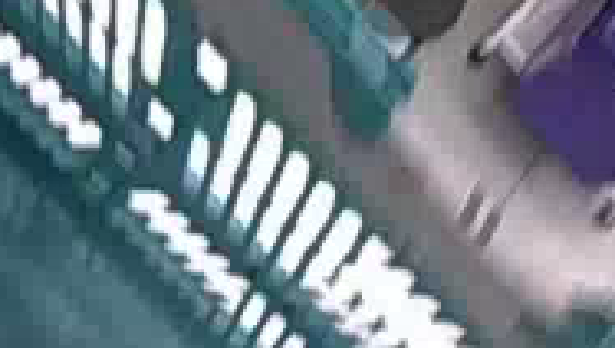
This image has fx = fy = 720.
Point x=57, y=24 sits 277mm from the camera.
The estimated depth of point x=511, y=83 from the camera is 2000mm.
Measured in 3D, the distance from point x=281, y=175 to point x=511, y=83 is 1854mm.
The vector from point x=527, y=208 to point x=458, y=218 has a length of 1783mm.
In terms of distance to the camera, between point x=281, y=175 and point x=416, y=149 the larger belongs to point x=281, y=175.
